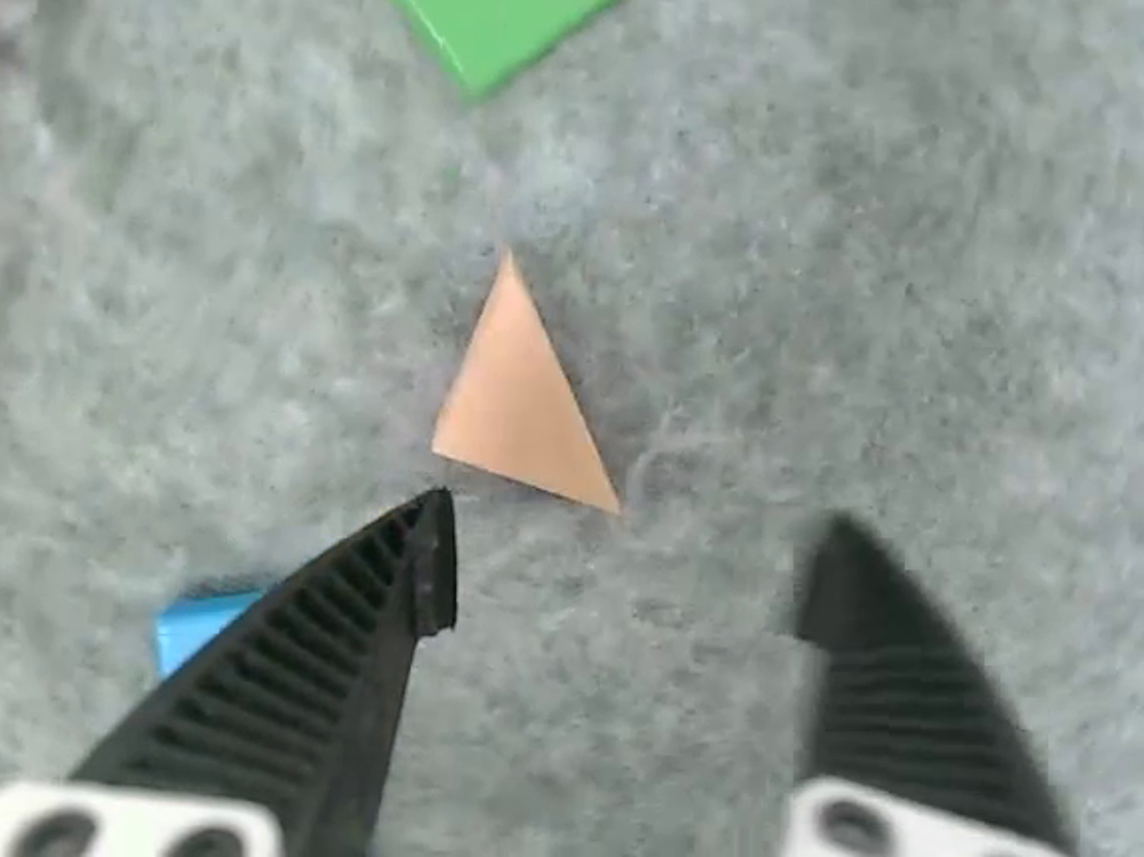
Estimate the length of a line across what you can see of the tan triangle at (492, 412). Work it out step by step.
Actual size ~ 2.5 cm
Edges: (434, 438), (567, 380)
Size in pixels = sqrt((567 - 434)**2 + (438 - 380)**2) = 145 px
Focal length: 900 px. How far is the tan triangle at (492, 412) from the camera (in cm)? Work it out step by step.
Distance = focal length * actual size / size in pixels = 900 * 2.5 / 145 = 15.5 cm
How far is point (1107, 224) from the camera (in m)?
0.169
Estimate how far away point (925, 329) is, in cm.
16.6
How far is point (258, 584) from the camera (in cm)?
15.5
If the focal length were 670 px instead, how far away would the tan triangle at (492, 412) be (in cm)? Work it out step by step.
Distance = focal length * actual size / size in pixels = 670 * 2.5 / 145 = 11.6 cm
